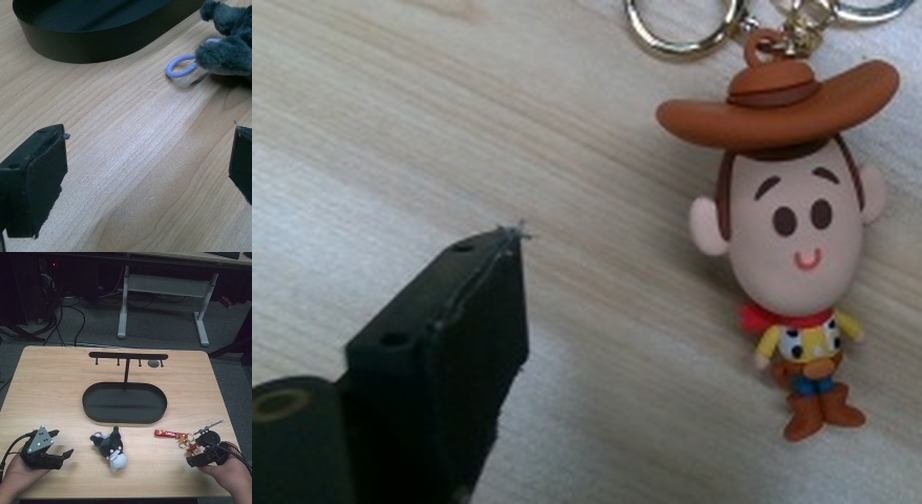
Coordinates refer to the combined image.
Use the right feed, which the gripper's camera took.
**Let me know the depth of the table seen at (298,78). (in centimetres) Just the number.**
13.4

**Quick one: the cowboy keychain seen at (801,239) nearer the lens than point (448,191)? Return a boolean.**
true

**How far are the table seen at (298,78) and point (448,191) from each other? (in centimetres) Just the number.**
3.8

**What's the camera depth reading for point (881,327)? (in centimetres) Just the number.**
11.9

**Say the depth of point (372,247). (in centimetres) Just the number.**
13.4

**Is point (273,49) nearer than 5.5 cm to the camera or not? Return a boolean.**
false

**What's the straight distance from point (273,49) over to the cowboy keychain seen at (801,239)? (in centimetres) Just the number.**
11.2

